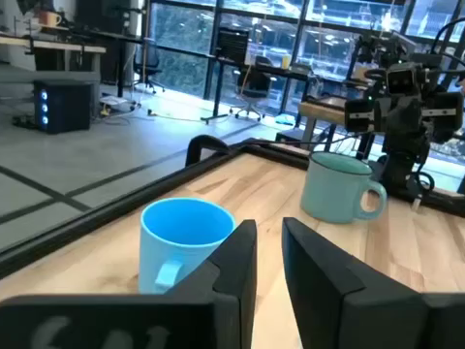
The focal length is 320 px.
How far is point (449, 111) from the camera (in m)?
0.502
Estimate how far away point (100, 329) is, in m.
0.036
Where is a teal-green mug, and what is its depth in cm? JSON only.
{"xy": [337, 184], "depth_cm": 50.7}
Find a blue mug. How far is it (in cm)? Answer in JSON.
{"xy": [187, 224], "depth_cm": 32.9}
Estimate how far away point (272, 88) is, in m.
4.616
